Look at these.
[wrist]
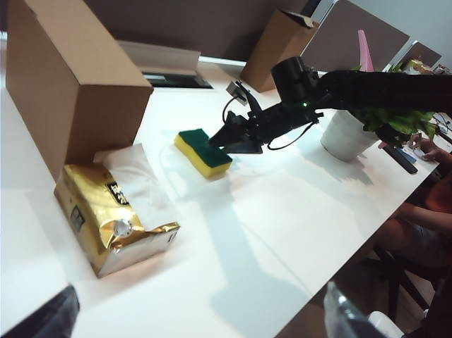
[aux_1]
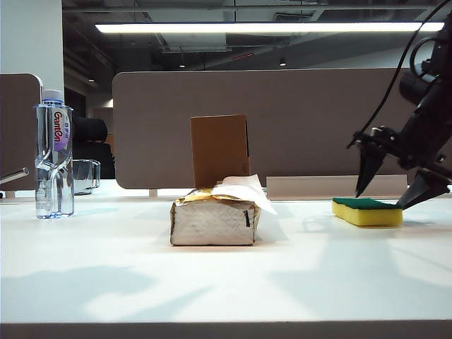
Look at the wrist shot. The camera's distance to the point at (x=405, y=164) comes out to 1237mm.
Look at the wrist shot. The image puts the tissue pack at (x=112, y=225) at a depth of 368mm.
